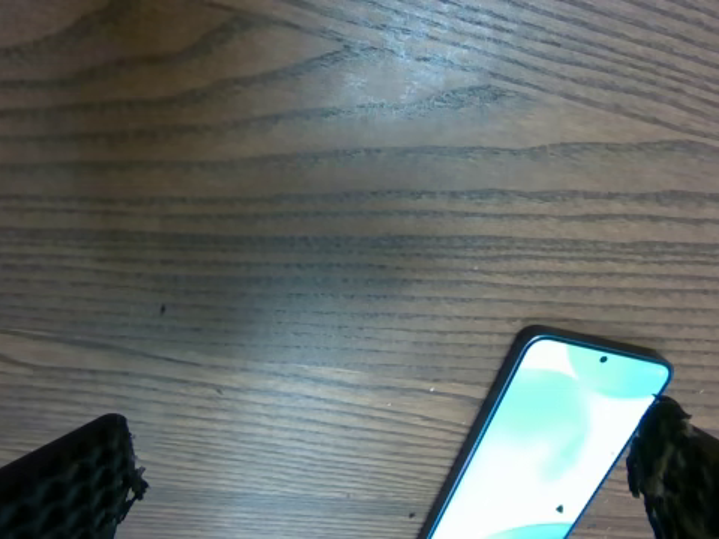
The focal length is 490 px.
Distance from the fingertips to the phone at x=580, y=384: 149 millimetres.
